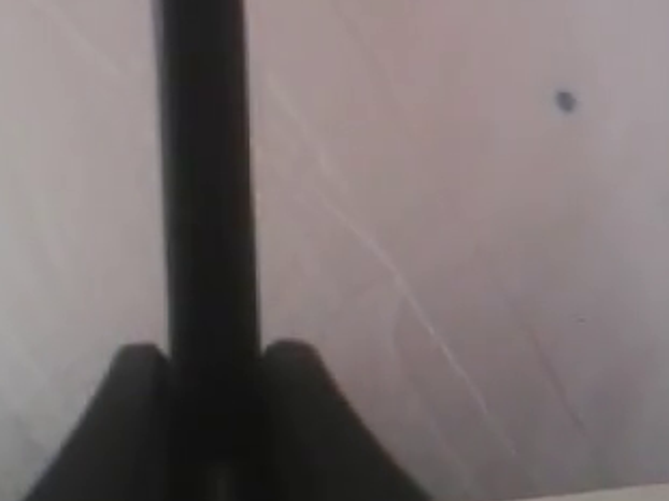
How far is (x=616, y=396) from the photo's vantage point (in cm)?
60.2

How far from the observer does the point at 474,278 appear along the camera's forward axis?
0.600 metres

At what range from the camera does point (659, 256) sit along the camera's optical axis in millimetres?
540

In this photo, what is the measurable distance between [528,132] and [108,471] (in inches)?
18.39

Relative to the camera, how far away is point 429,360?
2.115ft

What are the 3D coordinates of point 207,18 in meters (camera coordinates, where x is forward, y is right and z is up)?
(0.098, -0.012, 0.022)

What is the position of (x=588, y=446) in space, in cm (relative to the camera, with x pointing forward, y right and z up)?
(63.0, 13.8, -10.7)

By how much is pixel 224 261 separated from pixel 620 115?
0.437 meters

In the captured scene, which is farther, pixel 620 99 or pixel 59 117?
pixel 59 117

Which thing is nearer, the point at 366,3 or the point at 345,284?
the point at 366,3

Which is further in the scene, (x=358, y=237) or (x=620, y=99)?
(x=358, y=237)

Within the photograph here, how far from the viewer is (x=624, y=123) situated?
51.1cm

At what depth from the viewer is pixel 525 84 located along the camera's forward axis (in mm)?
522

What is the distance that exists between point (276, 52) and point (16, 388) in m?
0.400

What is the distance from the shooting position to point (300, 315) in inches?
26.24

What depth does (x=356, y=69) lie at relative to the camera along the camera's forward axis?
0.553 m

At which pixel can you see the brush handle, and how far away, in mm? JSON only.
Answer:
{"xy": [203, 106], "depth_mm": 99}

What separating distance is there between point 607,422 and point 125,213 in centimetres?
30.6
